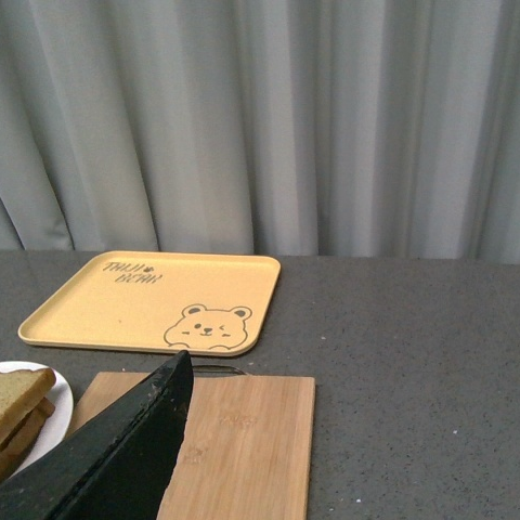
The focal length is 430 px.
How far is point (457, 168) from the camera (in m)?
0.66
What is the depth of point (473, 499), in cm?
36.2
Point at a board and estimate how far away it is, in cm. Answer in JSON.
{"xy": [239, 444], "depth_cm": 39.5}
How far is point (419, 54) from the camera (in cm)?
60.6
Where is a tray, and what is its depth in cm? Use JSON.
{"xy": [153, 298], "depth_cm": 62.5}
